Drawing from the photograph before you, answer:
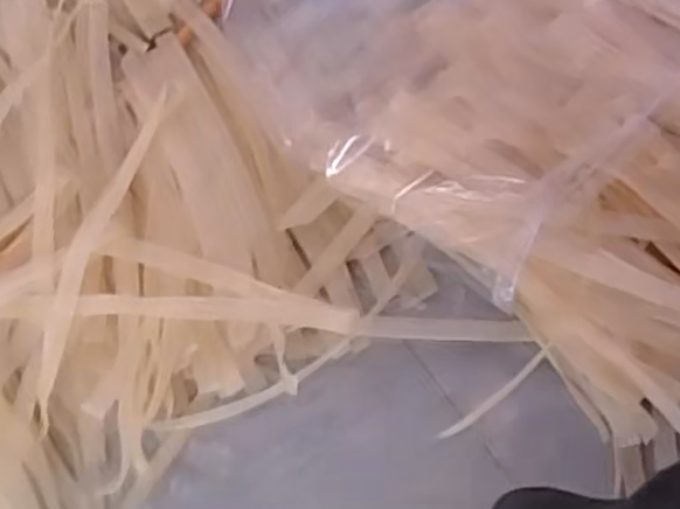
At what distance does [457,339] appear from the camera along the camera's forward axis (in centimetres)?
63.7

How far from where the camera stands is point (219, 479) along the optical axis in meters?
0.656

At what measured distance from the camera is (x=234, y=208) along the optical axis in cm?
64.2

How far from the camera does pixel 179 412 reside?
0.656 meters

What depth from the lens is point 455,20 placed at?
2.170 feet

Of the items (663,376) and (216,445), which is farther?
(216,445)

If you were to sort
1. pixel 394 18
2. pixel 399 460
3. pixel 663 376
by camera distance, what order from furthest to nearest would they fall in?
pixel 394 18
pixel 399 460
pixel 663 376

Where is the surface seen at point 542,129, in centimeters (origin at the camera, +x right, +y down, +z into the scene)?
(16.3, -10.1, 60.9)

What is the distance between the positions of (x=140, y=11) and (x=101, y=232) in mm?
206

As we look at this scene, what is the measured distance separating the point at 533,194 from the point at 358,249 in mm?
164

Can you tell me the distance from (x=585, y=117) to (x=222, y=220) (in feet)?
0.995

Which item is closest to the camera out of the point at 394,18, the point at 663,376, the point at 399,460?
the point at 663,376

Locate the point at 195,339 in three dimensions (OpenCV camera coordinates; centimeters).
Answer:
(-11.0, 6.5, 63.8)

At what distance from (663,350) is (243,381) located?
32.8cm

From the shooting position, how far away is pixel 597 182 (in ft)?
1.924

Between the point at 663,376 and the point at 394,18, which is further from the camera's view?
the point at 394,18

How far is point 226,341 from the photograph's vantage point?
0.636 metres

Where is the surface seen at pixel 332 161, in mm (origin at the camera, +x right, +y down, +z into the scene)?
(-4, -73, 613)

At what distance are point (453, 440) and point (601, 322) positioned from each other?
0.501 ft

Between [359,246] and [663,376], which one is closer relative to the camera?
[663,376]

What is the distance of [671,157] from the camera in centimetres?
59.8

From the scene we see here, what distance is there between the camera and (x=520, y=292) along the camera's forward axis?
23.72 inches

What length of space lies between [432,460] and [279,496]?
125 millimetres
